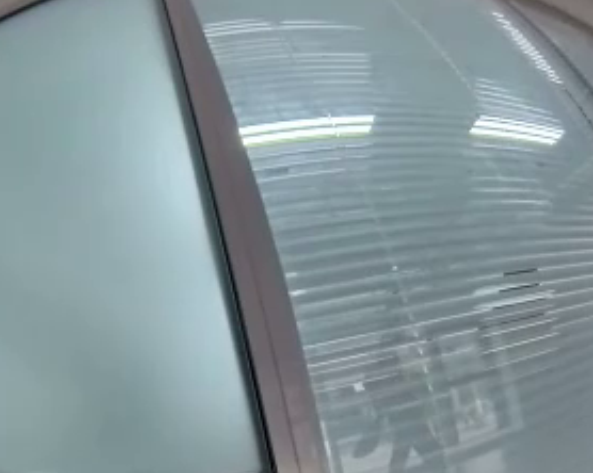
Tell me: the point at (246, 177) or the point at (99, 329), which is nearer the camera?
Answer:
the point at (99, 329)
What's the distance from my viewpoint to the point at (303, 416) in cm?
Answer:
31.0 cm
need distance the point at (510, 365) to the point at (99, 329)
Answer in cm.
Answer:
56.5 cm
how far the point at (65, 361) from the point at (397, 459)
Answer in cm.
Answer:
43.9 cm
